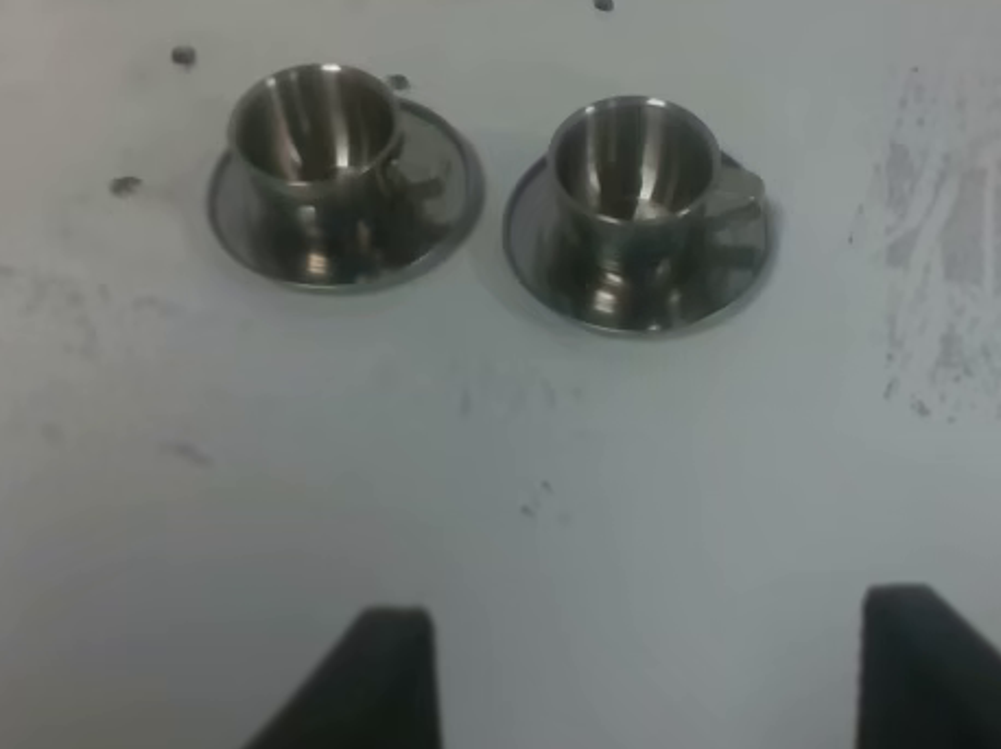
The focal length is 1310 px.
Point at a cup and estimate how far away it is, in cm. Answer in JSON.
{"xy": [641, 182], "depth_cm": 45.4}
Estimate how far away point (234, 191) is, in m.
0.465
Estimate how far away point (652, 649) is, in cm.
37.3
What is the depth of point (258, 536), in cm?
39.4
